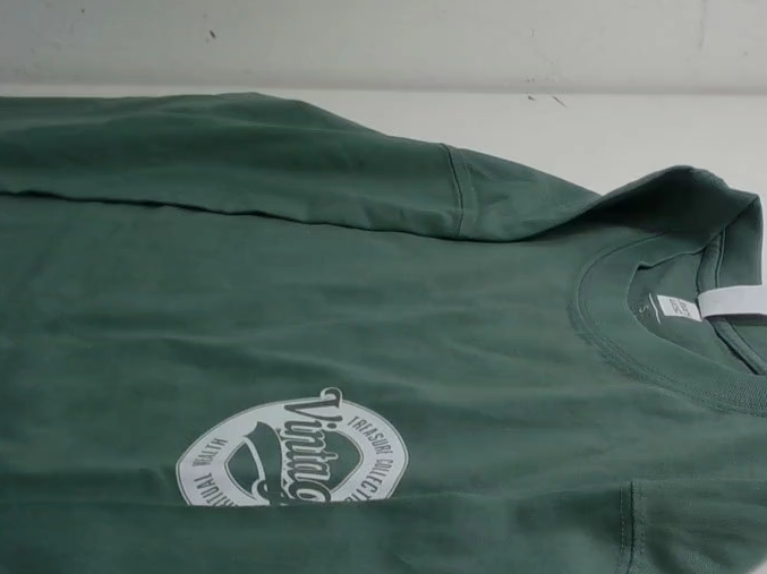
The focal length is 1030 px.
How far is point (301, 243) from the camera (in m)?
0.54
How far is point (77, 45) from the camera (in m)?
0.74
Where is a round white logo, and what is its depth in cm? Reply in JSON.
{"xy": [305, 451], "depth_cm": 39.1}
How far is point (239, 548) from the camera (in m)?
0.35
